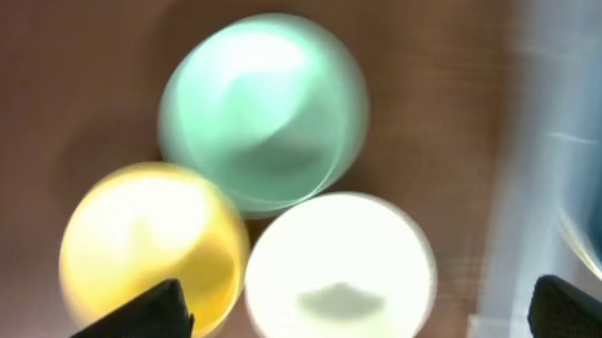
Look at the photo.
> Can you tell whether the mint-green bowl at <264, 110> is broader than 3 inches?
yes
